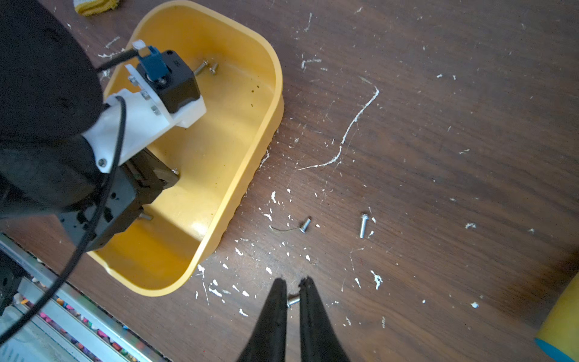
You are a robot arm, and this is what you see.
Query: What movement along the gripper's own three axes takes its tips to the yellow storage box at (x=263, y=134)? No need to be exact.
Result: Left 2 cm, up 4 cm, forward 12 cm.
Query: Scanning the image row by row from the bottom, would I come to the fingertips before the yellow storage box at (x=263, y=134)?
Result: Yes.
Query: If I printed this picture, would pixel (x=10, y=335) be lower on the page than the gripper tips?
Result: Yes.
